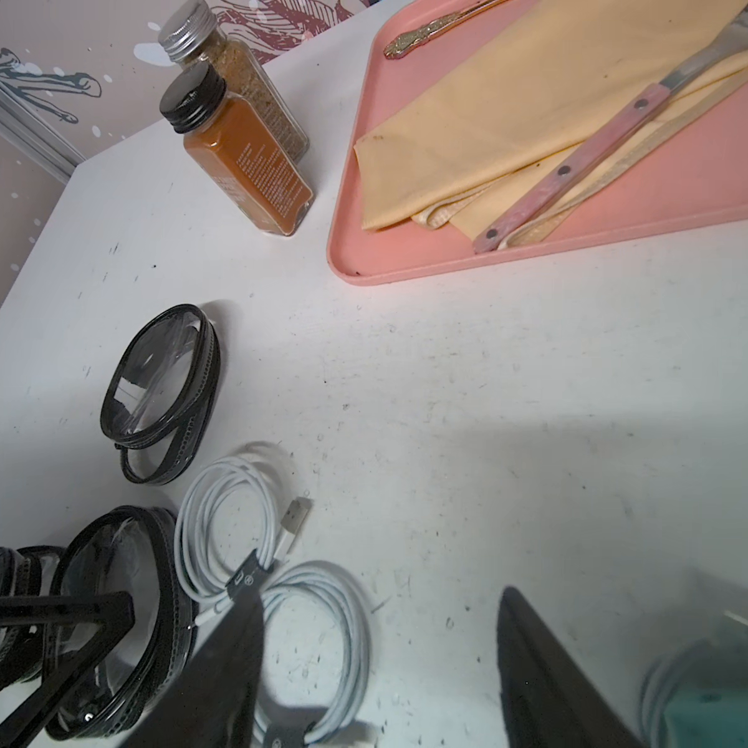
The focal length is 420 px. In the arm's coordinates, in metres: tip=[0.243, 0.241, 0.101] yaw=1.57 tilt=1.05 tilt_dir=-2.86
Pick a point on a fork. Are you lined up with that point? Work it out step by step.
Fork: at (746, 35)
Where the gripper would land if lowered vertically: (482, 618)
Offset right in the image ≈ 0.163 m
Offset up in the image ≈ 0.231 m
Image right, in the arm's axes = (cos(yaw), sin(yaw)) = (cos(1.57), sin(1.57)) = (0.001, 1.000)
Image up, in the arm's axes = (-sin(yaw), cos(yaw)) = (-1.000, 0.001)
Move = offset right × image right + offset up × image up = 0.163 × (0.001, 1.000) + 0.231 × (-1.000, 0.001) = (-0.231, 0.163) m
New position = tip + move = (0.243, 0.241) + (-0.231, 0.163) = (0.012, 0.404) m
Distance to move = √((-0.231)² + 0.163²) = 0.283 m
Lined up (within 0.02 m)? 0.283 ≥ 0.02, so no
